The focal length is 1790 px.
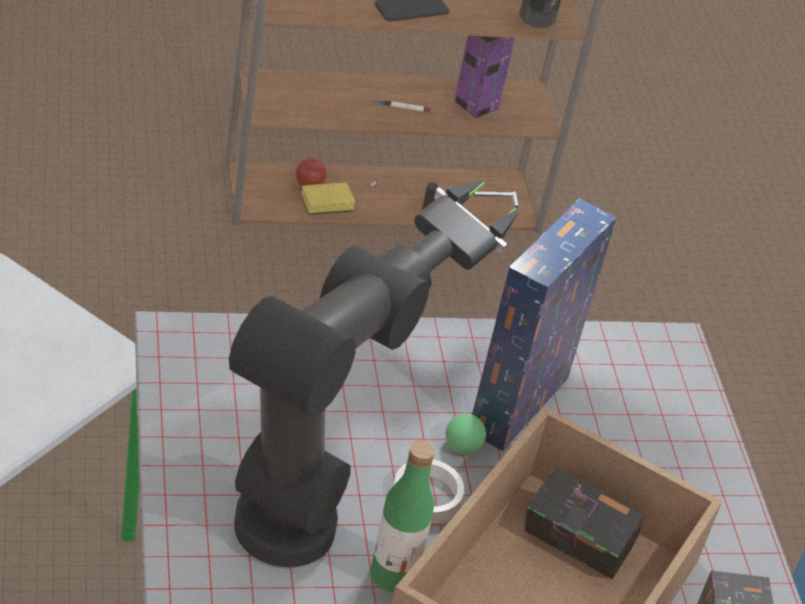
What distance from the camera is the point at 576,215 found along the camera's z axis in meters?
2.368

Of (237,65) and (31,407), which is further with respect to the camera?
(237,65)

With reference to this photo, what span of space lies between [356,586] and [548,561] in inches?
10.12

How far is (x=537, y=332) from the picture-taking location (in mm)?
2308

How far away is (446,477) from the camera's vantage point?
238.5cm

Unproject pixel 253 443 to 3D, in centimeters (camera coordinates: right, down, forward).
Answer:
(-18.2, 17.4, 219.7)

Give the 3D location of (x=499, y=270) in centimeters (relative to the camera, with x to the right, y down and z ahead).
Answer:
(22.3, -7.3, 412.4)

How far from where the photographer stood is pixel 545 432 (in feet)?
7.756

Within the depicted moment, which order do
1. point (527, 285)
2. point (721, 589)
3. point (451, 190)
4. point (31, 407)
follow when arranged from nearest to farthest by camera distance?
point (721, 589) < point (527, 285) < point (451, 190) < point (31, 407)

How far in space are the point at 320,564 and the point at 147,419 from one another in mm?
324

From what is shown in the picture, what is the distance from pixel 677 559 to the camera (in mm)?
2192

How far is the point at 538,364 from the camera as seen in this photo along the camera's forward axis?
2.394m

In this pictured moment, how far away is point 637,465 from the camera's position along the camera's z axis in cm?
230.9

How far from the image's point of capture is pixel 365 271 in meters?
2.285

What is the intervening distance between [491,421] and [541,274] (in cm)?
26.1

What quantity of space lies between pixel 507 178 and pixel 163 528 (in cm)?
226.4

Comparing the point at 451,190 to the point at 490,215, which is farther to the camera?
the point at 490,215
